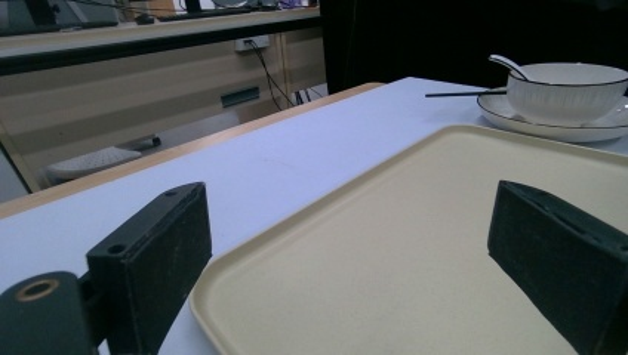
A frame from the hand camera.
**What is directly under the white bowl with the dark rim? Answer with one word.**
Saucer

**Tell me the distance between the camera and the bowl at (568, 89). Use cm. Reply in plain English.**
The depth at the bowl at (568, 89) is 32.6 centimeters.

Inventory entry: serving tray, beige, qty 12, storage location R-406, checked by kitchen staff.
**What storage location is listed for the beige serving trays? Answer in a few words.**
R-406

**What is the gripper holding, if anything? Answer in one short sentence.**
The gripper isn't holding anything.

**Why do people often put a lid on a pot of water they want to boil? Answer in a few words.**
To make it boil faster

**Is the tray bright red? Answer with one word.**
No

